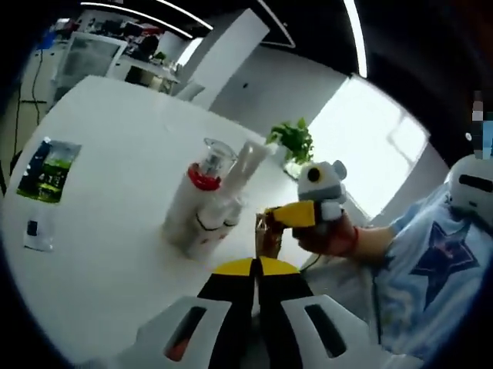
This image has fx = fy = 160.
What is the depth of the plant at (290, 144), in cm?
124.4
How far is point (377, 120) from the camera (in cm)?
187.3
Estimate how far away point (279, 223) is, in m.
0.149
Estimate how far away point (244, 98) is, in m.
3.165
